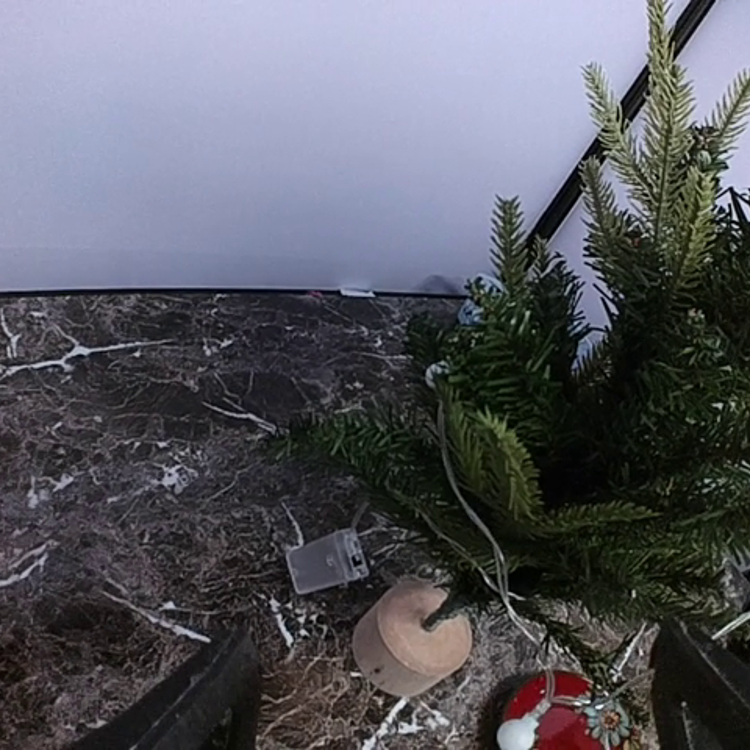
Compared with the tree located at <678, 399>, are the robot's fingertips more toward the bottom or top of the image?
The robot's fingertips are nearer the bottom of the image than the tree located at <678, 399>.
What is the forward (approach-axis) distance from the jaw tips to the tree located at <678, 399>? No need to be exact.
9 cm along the approach axis.
